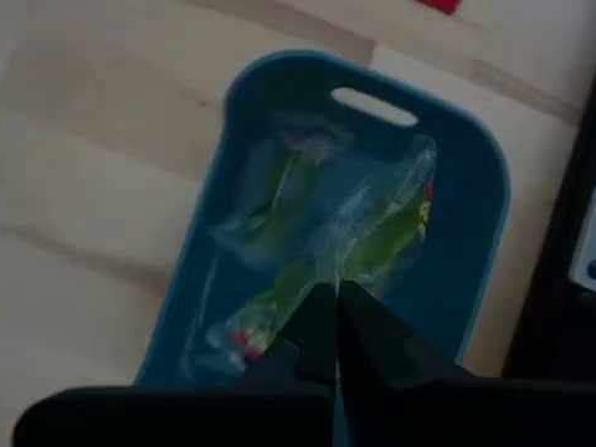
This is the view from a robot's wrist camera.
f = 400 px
Prompt: Which one is more distant from the lens: the spot at pixel (474, 365) or the spot at pixel (61, 35)?
Response: The spot at pixel (474, 365).

Prompt: Which one is more distant from the lens: the spot at pixel (284, 92) or the spot at pixel (102, 312)?
Response: The spot at pixel (102, 312).

Prompt: the depth at the spot at pixel (407, 67)? Answer in centimetres. Round it. Say it as you would aloud.
Response: Twenty centimetres.

Prompt: Please report the distance between the lens and the spot at pixel (206, 165). Answer in centimetres. Round it. Say it as you would aloud.
Response: Eighteen centimetres.

Prompt: How distant is the spot at pixel (474, 365) from the spot at pixel (435, 82)? Answer in centimetres. Round it. Say it as you would aloud.
Response: Fourteen centimetres.

Prompt: what is distance of the spot at pixel (435, 82) to the camera
Answer in centimetres. Round it. Say it as you would aloud.
Response: Twenty centimetres.

Prompt: How far from the spot at pixel (284, 92) is the spot at pixel (102, 312)? Answer in centimetres. Round it. Say it as you would aloud.
Response: Twelve centimetres.

